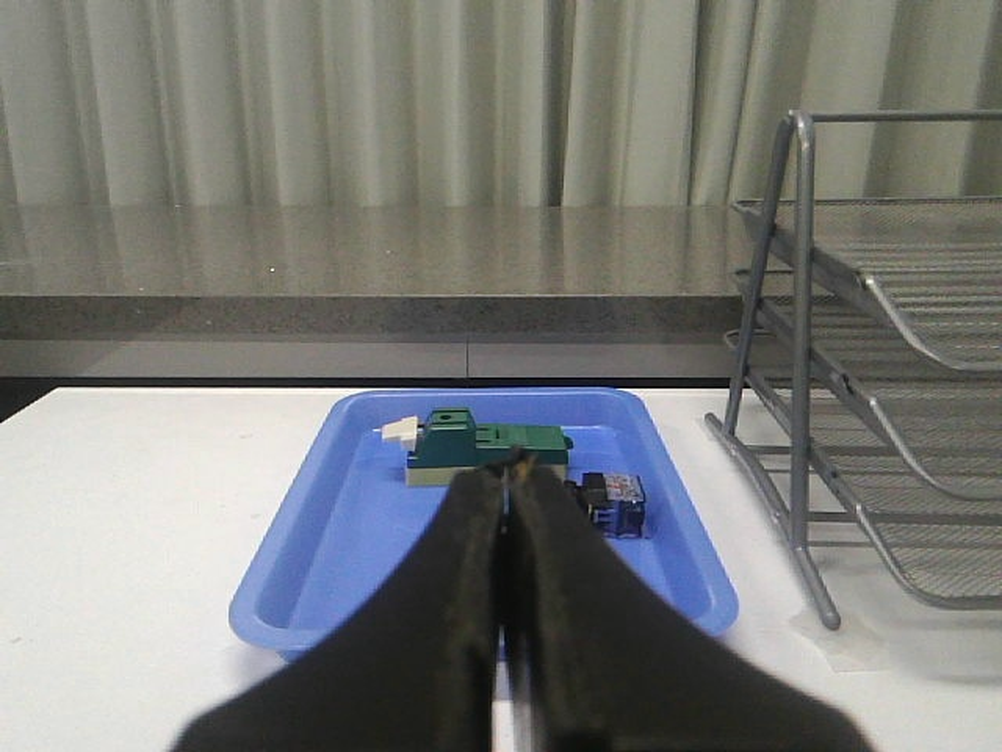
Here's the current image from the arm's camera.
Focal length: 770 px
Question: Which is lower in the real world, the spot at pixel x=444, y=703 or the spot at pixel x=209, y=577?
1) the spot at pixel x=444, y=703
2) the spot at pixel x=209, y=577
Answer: 2

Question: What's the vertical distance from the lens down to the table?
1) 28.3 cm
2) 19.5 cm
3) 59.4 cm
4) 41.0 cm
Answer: 1

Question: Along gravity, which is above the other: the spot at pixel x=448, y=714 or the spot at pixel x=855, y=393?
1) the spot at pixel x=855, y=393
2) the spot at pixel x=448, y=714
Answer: 2

